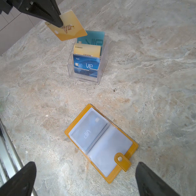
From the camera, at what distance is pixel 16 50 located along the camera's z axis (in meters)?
0.48

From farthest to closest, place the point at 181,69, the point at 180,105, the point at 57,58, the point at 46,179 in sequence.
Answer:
the point at 57,58
the point at 181,69
the point at 180,105
the point at 46,179

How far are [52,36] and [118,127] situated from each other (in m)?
0.46

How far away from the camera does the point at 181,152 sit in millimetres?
255

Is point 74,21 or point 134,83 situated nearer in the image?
point 74,21

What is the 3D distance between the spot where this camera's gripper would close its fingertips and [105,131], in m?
0.19

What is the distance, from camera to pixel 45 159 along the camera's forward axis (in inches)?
10.72

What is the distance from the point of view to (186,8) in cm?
43.0

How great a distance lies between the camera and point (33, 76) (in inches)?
15.71

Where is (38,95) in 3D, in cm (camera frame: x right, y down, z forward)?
(-20.9, -0.6, 36.0)

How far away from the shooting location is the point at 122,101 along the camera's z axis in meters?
0.32

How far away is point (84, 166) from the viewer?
25.7 cm

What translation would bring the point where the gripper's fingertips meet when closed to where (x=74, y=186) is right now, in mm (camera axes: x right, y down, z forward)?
(-40, 139, 152)

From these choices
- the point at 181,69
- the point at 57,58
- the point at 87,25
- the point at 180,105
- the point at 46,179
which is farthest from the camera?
the point at 87,25

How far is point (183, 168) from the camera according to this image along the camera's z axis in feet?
0.79

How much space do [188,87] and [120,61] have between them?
0.19 m

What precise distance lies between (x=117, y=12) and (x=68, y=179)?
1.873ft

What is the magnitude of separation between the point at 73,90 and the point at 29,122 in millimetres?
172

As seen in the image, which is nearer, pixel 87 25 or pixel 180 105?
pixel 180 105

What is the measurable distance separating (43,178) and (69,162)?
76 mm

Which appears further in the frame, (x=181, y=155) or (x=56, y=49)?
(x=56, y=49)

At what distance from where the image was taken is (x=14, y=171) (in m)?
0.26

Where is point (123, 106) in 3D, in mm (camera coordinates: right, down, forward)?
(66, 23, 311)

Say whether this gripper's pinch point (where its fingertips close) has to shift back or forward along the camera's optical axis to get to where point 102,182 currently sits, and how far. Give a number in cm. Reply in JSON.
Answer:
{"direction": "forward", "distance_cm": 15.1}

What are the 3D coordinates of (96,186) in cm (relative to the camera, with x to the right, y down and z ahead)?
(-0.4, 18.7, 23.8)

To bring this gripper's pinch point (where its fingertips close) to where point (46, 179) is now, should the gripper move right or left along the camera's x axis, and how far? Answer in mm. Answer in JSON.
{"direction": "left", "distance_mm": 116}

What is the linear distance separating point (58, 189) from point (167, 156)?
0.847 ft
